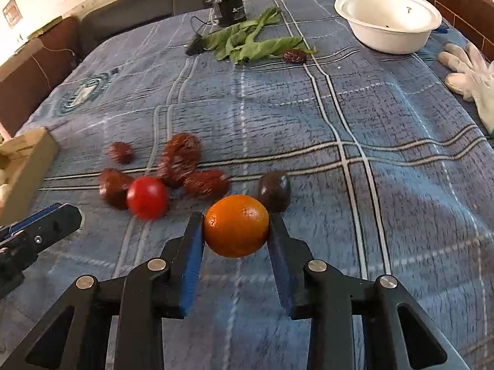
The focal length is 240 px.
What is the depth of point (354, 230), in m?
0.123
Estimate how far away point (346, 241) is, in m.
0.120
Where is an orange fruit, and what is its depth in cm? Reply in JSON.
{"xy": [236, 228], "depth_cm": 10.4}
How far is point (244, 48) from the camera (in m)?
0.277
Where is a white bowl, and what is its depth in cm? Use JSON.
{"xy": [390, 21], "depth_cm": 25.5}
